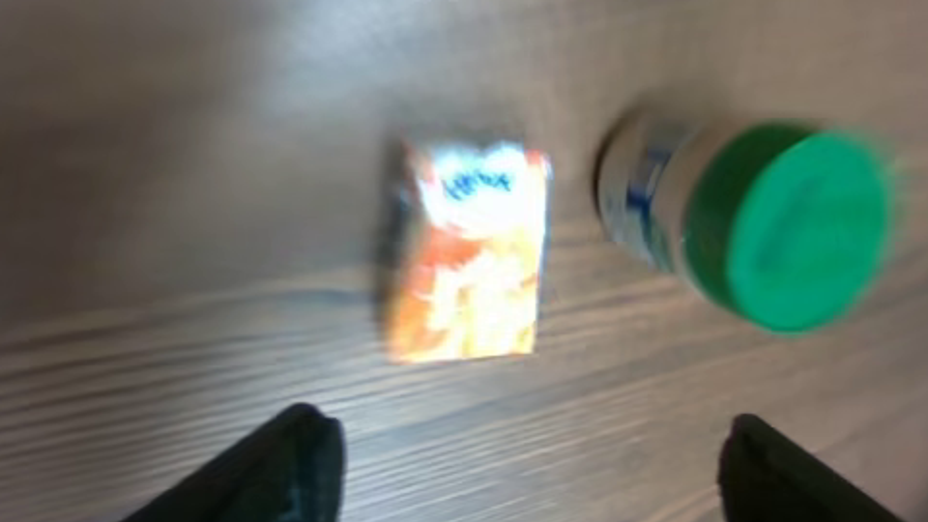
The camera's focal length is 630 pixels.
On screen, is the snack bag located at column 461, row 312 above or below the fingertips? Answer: above
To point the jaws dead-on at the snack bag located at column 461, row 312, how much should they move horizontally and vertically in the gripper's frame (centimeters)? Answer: left 2.3 / down 5.6
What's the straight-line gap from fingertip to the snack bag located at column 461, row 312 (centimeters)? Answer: 13.1
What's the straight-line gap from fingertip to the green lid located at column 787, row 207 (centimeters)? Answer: 13.6
